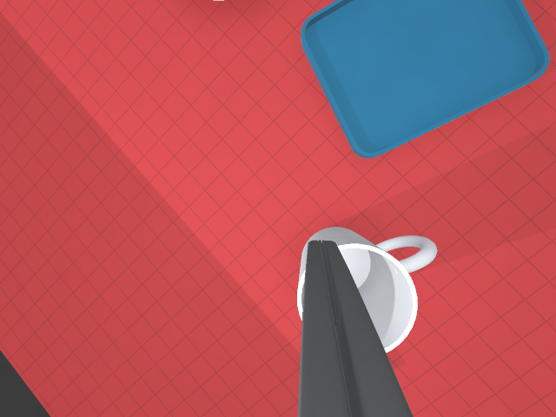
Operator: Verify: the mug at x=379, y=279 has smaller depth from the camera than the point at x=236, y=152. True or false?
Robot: True
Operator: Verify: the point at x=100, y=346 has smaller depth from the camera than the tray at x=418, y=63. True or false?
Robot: False
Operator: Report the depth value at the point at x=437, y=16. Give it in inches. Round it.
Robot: Around 9 inches
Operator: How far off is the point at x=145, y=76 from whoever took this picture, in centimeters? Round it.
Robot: Around 27 centimeters
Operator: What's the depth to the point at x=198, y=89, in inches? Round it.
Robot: Around 10 inches
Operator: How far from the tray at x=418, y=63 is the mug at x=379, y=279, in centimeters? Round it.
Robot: Around 22 centimeters
